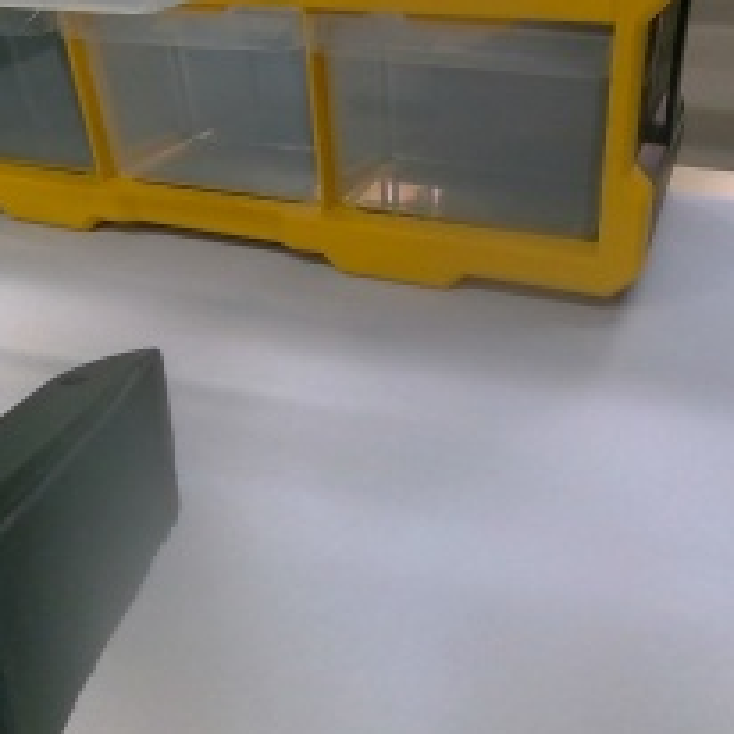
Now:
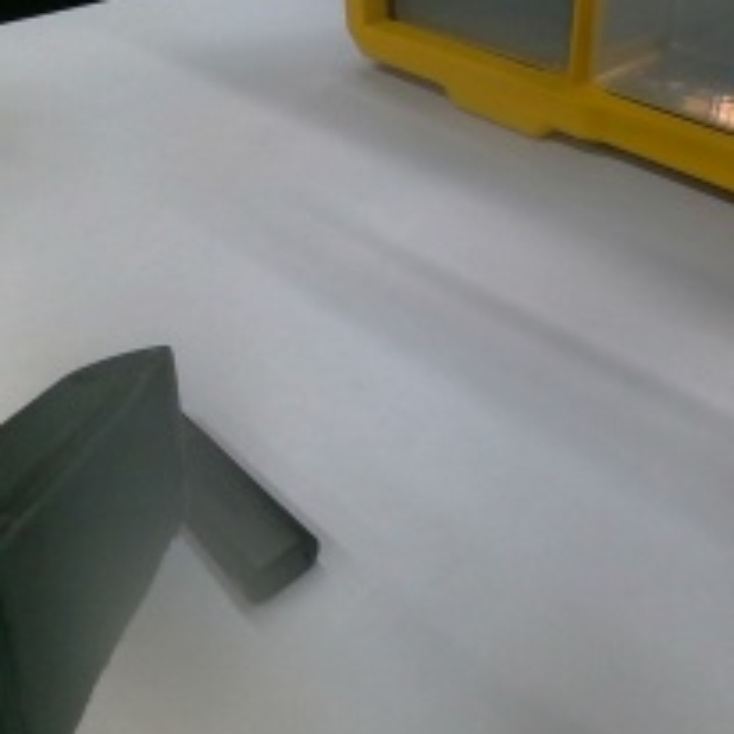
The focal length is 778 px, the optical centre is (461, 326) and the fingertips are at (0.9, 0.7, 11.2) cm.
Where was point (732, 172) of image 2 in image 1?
[236, 221]
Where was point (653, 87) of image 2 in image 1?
[169, 169]
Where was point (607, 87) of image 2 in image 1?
[136, 176]
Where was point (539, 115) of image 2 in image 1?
[82, 210]
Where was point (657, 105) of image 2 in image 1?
[175, 182]
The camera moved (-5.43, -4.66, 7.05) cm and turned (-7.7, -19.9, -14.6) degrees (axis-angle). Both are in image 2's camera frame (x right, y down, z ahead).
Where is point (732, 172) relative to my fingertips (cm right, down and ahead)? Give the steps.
In image 1: (236, 221)
Lens distortion: small
Corrected for the turn = (236, 221) rotated by (7.7, 19.9, 14.6) degrees = (554, 98)
Disparity in x = 554 - 732 = -178 px
Pixels from centre = 554 - 461 = 93 px
Depth = (focal length * move right - pixels from centre * move ahead) / disparity = (778 * (-5.43) - 93 * 7.05) / (-178) = (-4224.54 - 655.65) / (-178) = -4880.19 / (-178) = 27.4 cm
Right of the camera = (x - centre x) * depth / focal length = (732 - 461) * 27.4 / 778 = 9.5 cm
Down from the camera = (y - centre y) * depth / focal length = (172 - 326) * 27.4 / 778 = -5.4 cm
Offset = (right, down, depth) - fingertips = (9.5, -5.4, 27.4) - (0.9, 0.7, 11.2) = (8.6, -6.1, 16.2) cm
Between the fingers? no
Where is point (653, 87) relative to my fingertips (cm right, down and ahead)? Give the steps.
In image 1: (169, 169)
Lens distortion: small
Corrected for the turn = (169, 169) rotated by (7.7, 19.9, 14.6) degrees = (504, 34)
Disparity in x = 504 - 653 = -149 px
Pixels from centre = 504 - 461 = 43 px
Depth = (focal length * move right - pixels from centre * move ahead) / disparity = (778 * (-5.43) - 43 * 7.05) / (-149) = (-4224.54 - 303.15) / (-149) = -4527.69 / (-149) = 30.4 cm
Right of the camera = (x - centre x) * depth / focal length = (653 - 461) * 30.4 / 778 = 7.5 cm
Down from the camera = (y - centre y) * depth / focal length = (87 - 326) * 30.4 / 778 = -9.3 cm
Offset = (right, down, depth) - fingertips = (7.5, -9.3, 30.4) - (0.9, 0.7, 11.2) = (6.6, -10.0, 19.2) cm
Between the fingers? no
